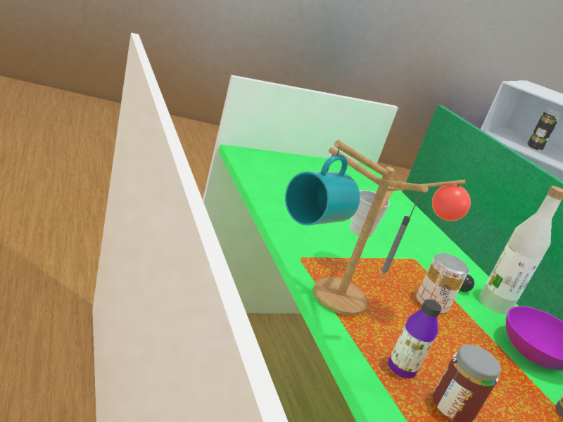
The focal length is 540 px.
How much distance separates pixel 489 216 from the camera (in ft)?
5.24

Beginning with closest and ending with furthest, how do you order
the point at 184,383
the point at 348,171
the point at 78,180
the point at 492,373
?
the point at 184,383
the point at 492,373
the point at 348,171
the point at 78,180

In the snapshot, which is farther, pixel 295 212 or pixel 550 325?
pixel 550 325

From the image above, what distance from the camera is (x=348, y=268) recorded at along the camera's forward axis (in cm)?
104.0

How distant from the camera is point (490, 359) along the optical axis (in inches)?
33.38

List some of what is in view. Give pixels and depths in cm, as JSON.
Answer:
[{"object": "bottle", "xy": [521, 257], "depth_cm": 114.0}, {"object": "ball", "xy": [451, 202], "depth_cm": 93.6}, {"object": "pen", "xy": [395, 245], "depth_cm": 88.4}]

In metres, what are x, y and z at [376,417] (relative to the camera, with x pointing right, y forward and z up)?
(0.147, 0.823, -0.318)

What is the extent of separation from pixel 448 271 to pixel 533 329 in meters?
0.25

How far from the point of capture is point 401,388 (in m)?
0.89

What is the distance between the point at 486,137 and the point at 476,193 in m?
0.17

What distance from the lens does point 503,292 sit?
1.18m

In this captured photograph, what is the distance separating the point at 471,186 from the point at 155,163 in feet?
3.63

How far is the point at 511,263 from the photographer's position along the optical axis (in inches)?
45.49

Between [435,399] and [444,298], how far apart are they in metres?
0.28

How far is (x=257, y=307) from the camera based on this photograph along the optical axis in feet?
6.72

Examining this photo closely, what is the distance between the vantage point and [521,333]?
113.5 cm

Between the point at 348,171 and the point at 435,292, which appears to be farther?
the point at 348,171

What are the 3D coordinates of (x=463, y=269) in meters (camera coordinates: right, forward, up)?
(0.372, 1.096, -0.119)
